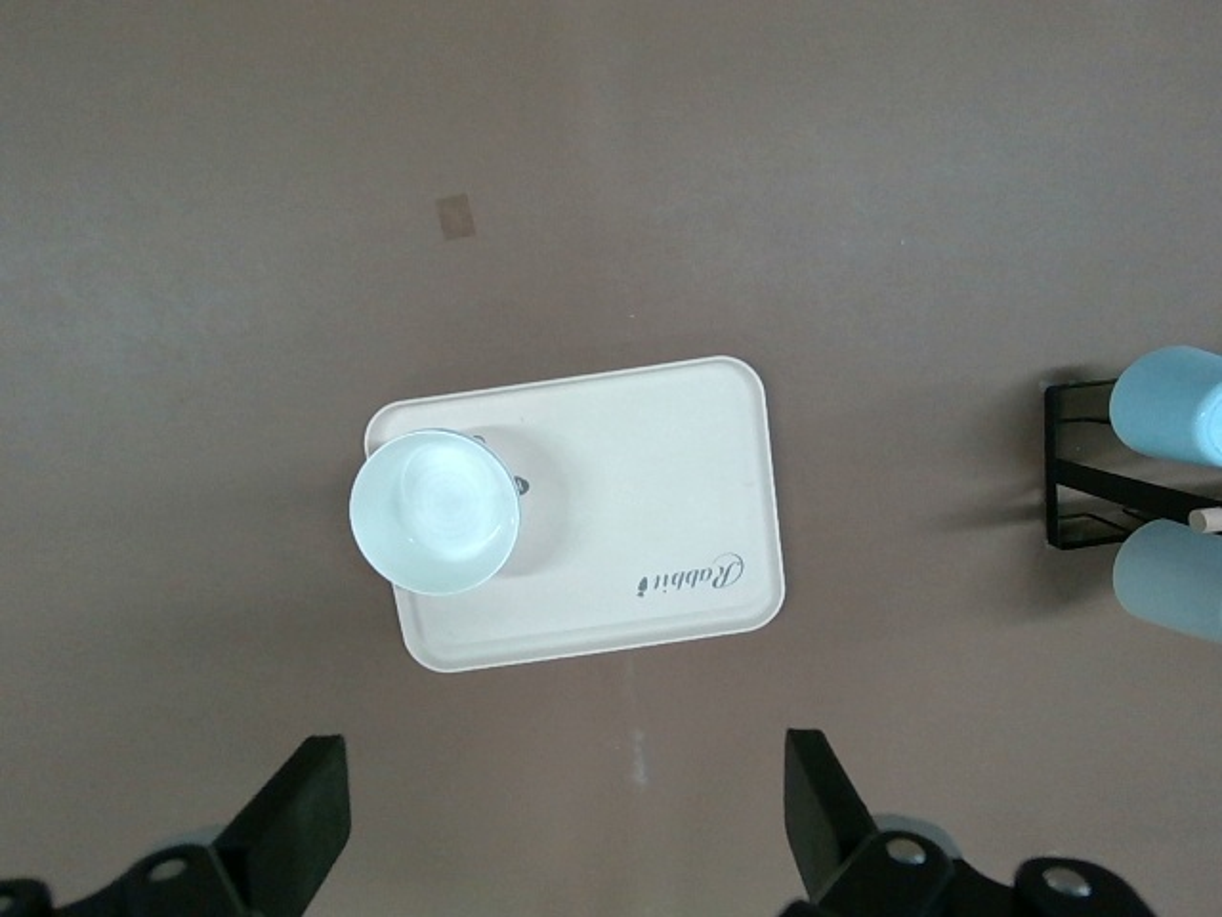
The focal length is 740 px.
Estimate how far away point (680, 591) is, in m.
0.595
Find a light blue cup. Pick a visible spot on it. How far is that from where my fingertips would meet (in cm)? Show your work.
Where the fingertips would meet: pixel (570, 747), depth ≈ 16.4 cm
Light blue cup: pixel (1167, 400), depth ≈ 45.2 cm
Forward = object depth - fingertip depth = 45.2 - 16.4 = 28.8 cm
Right of the fingertips ≈ 34.9 cm
Down from the fingertips ≈ -10.3 cm
Distance = sqrt(forward^2 + right^2 + down^2) = sqrt(28.8^2 + 34.9^2 + (-10.3)^2) = 46.4 cm
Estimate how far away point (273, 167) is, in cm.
53.7
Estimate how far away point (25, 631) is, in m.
0.594
